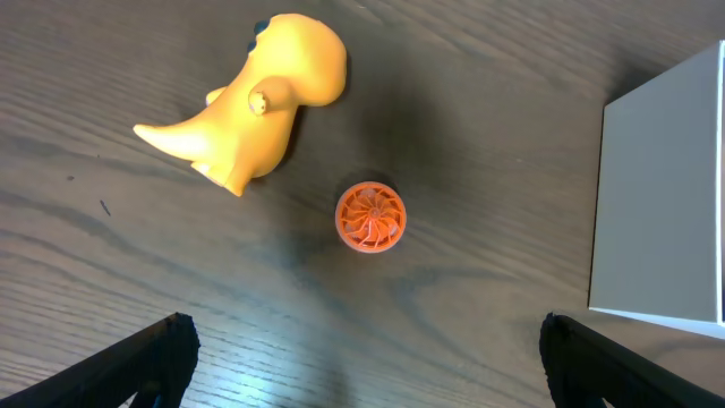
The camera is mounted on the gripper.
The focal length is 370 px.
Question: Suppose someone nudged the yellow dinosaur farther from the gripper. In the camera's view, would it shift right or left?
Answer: left

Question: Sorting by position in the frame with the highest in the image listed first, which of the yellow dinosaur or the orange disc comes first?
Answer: the yellow dinosaur

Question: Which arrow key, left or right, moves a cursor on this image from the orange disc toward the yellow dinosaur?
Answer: left

